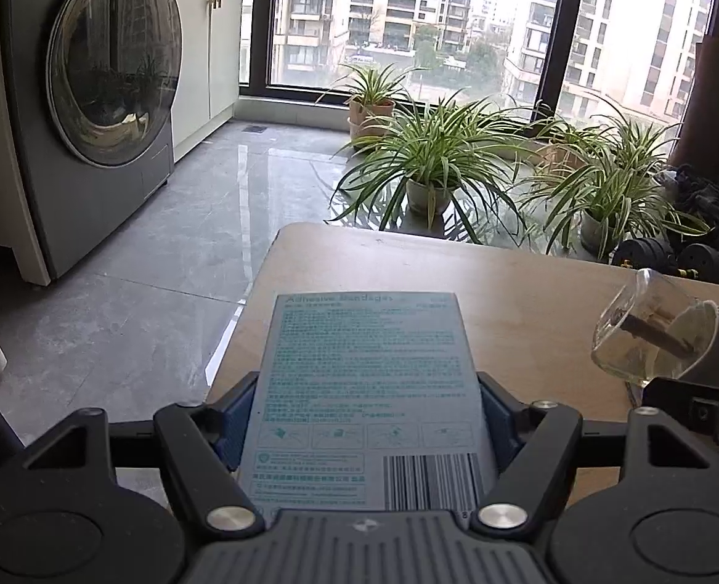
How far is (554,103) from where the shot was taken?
5.406ft

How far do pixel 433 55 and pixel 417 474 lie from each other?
183.4cm

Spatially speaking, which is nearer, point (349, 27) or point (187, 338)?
point (187, 338)

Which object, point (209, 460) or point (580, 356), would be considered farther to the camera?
point (580, 356)

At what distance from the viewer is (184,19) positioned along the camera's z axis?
44.25 inches

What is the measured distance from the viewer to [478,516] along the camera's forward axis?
0.203 feet

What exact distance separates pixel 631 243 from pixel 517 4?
109.9 cm

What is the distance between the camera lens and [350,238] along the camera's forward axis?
445 mm

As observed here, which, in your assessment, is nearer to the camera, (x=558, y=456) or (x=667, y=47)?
(x=558, y=456)

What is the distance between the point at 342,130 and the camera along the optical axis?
69.81 inches

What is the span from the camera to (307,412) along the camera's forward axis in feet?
0.411

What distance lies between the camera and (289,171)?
4.730 ft

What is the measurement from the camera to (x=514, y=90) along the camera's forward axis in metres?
1.672

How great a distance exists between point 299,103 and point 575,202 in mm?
1168

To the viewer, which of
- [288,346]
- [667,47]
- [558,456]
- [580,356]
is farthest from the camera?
[667,47]

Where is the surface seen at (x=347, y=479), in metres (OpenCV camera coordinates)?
(-0.003, 0.047, 0.110)

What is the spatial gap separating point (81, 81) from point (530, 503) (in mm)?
990

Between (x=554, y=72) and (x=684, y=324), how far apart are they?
1802 millimetres

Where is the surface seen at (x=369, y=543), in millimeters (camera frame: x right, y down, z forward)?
(1, 34, 57)

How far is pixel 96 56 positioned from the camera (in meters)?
0.747

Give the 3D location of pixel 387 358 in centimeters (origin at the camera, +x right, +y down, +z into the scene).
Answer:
(0.9, 2.0, 14.0)

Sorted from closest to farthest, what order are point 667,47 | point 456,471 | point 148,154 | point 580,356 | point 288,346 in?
point 456,471 < point 288,346 < point 580,356 < point 148,154 < point 667,47

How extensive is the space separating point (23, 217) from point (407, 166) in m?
0.929
